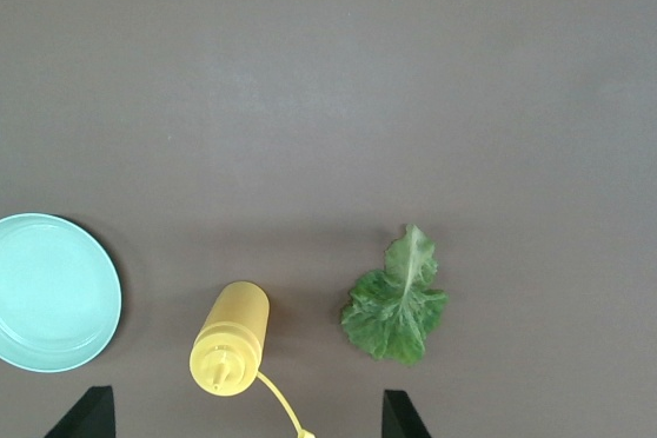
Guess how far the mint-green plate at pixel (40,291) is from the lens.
about 56.2cm
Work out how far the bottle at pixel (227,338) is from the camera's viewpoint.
about 39.8cm
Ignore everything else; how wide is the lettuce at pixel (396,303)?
about 13.7cm
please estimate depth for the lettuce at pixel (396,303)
about 54.1cm
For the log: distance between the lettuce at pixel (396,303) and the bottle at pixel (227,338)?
about 23.2cm
